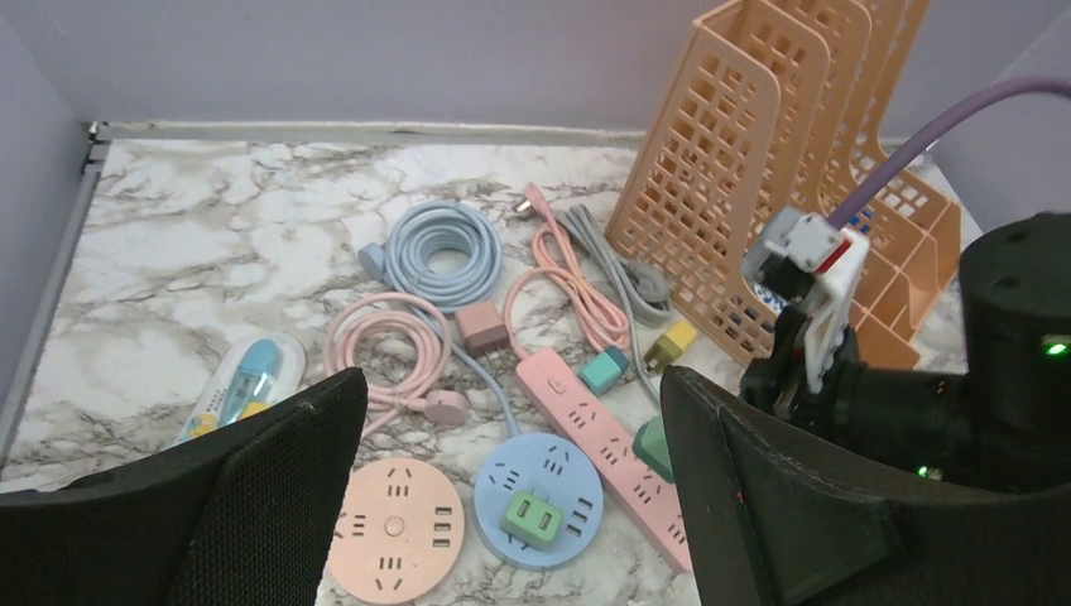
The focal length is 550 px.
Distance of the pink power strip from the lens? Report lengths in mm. About 497 mm.
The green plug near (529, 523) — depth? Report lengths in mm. Depth: 398 mm.
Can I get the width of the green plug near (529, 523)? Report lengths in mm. Around 39 mm across.
